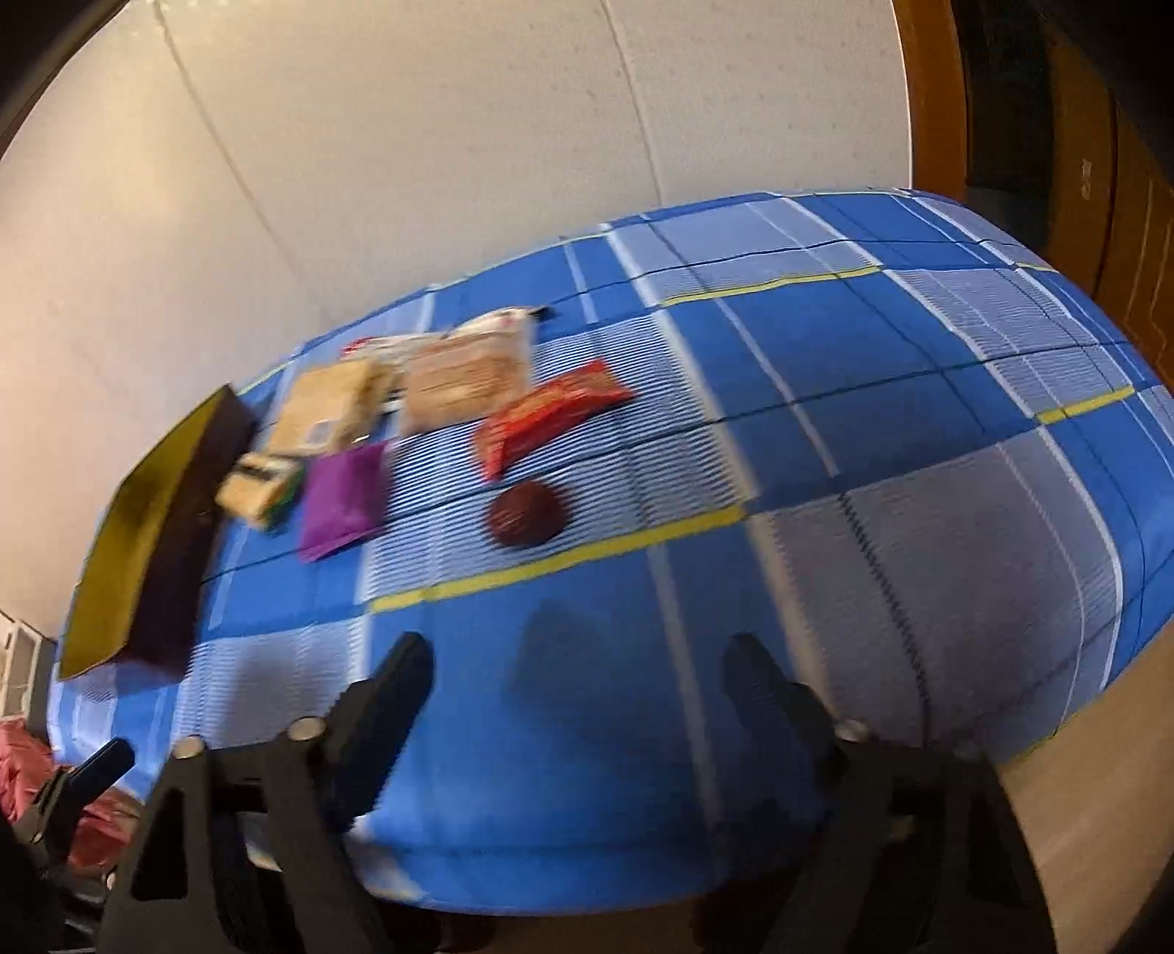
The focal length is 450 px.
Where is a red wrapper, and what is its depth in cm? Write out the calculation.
Pixel: (551, 422)
Edge pixels: (476, 458), (614, 374)
Size in the image = √((614 - 476)² + (458 - 374)²) = 162 px
True size ≈ 8.1 cm
Depth = focal length × true size / size in the image = 450 × 8.1 / 162 = 22.5 cm
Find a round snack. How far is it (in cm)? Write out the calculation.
Pixel: (527, 514)
Edge pixels: (491, 536), (561, 496)
Size in the image = √((561 - 491)² + (536 - 496)²) = 81 px
True size ≈ 3.3 cm
Depth = focal length × true size / size in the image = 450 × 3.3 / 81 = 18.3 cm
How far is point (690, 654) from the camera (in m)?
0.14
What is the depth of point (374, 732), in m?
0.08
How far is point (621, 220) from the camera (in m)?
0.36
